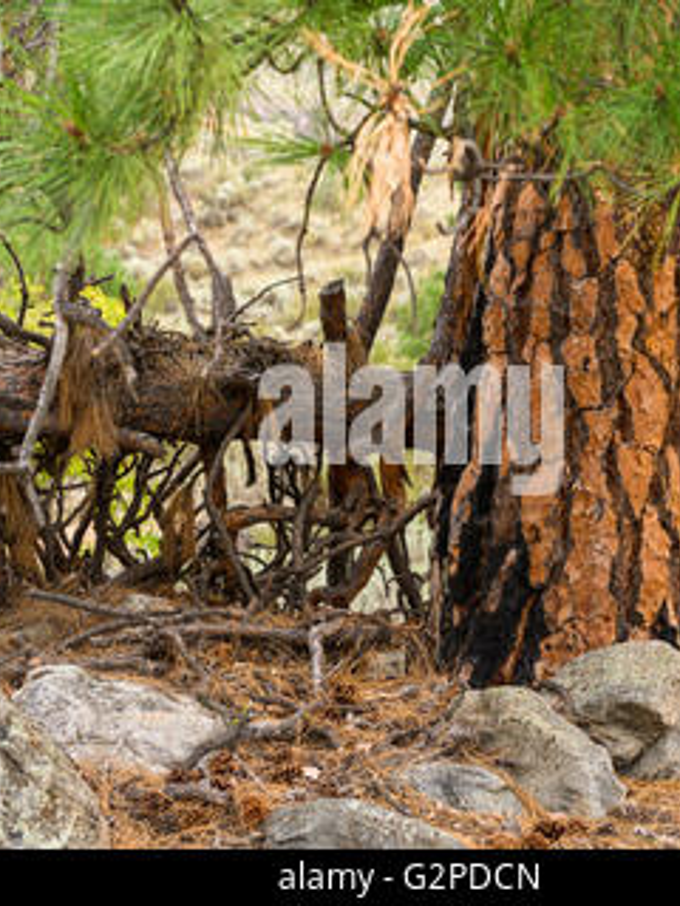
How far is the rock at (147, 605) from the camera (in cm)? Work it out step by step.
Edge pixels: (120, 601), (174, 608)
Real span ~ 15.0 cm
Span in the image = sqrt((174 - 120)**2 + (608 - 601)**2) = 54 px
Focal length ~ 1360 px
Distance from the camera = focal length * real span / span in the image = 1360 * 15.0 / 54 = 377.8 cm
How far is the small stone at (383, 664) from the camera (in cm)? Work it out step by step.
Edge pixels: (365, 666), (406, 663)
Real span ~ 11.0 cm
Span in the image = sqrt((406 - 365)**2 + (666 - 663)**2) = 41 px
Distance from the camera = focal length * real span / span in the image = 1360 * 11.0 / 41 = 364.9 cm
